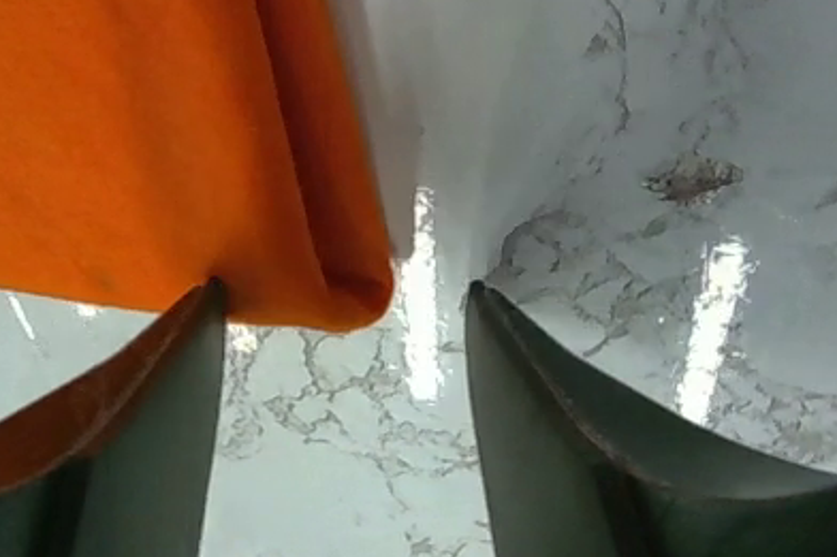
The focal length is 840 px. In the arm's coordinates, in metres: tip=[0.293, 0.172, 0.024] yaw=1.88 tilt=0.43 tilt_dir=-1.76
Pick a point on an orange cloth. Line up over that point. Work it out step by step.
Orange cloth: at (5, 39)
Going straight down, the gripper lands at: (352, 293)
Offset right in the image ≈ -0.058 m
Offset up in the image ≈ 0.044 m
Image right, in the arm's axes = (cos(yaw), sin(yaw)) = (cos(1.88), sin(1.88)) = (-0.304, 0.953)
Image up, in the arm's axes = (-sin(yaw), cos(yaw)) = (-0.953, -0.304)
Move = offset right × image right + offset up × image up = -0.058 × (-0.304, 0.953) + 0.044 × (-0.953, -0.304) = (-0.024, -0.069) m
New position = tip + move = (0.293, 0.172) + (-0.024, -0.069) = (0.269, 0.103) m
Length of the move = √((-0.024)² + (-0.069)²) = 0.073 m
Lined up before the move (within 0.02 m)? 0.073 ≥ 0.02, so no
